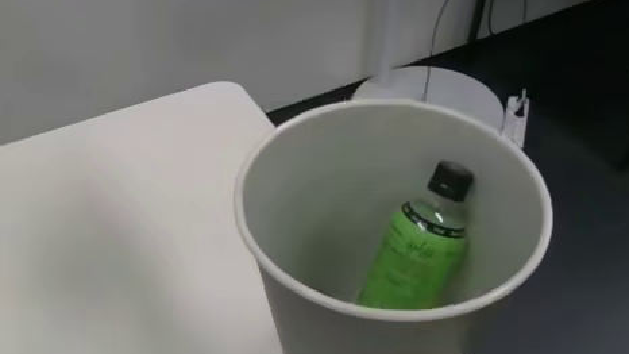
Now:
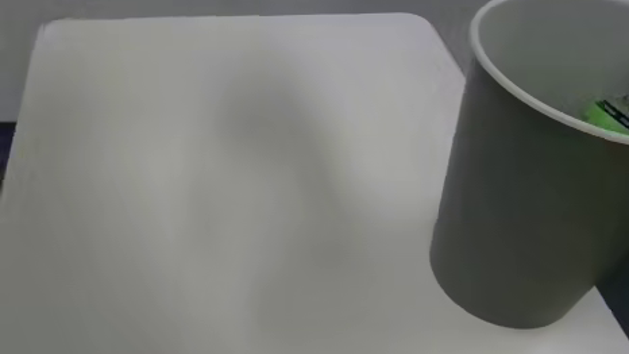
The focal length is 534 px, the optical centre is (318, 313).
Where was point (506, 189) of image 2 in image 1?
[319, 350]
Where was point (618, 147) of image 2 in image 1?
[402, 323]
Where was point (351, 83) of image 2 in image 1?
[175, 181]
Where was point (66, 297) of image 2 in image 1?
out of view
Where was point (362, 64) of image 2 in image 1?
[183, 154]
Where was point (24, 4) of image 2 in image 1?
out of view
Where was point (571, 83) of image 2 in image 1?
[372, 180]
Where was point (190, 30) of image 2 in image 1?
out of view
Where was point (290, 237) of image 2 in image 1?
out of view
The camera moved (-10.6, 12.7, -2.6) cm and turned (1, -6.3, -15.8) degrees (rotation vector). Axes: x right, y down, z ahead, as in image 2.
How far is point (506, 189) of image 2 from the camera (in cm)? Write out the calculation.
In image 1: (319, 350)
Lens distortion: small
Corrected for the turn = (319, 350) rotated by (-1, 6.3, 15.8) degrees = (366, 366)
Parallax in y = 366 - 189 = 177 px
Pixels from centre = 366 - 313 = 53 px
Depth = (focal length × move down - pixels from centre × move ahead) / parallax = (534 × 12.7 - 53 × (-2.6)) / 177 = (6781.8 - (-137.8)) / 177 = 6919.6 / 177 = 39.1 cm
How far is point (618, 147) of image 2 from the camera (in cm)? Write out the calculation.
In image 1: (402, 323)
Lens distortion: small
Corrected for the turn = (402, 323) rotated by (-1, 6.3, 15.8) degrees = (455, 364)
Parallax in y = 364 - 147 = 217 px
Pixels from centre = 364 - 313 = 51 px
Depth = (focal length × move down - pixels from centre × move ahead) / parallax = (534 × 12.7 - 51 × (-2.6)) / 217 = (6781.8 - (-132.6)) / 217 = 6914.4 / 217 = 31.9 cm
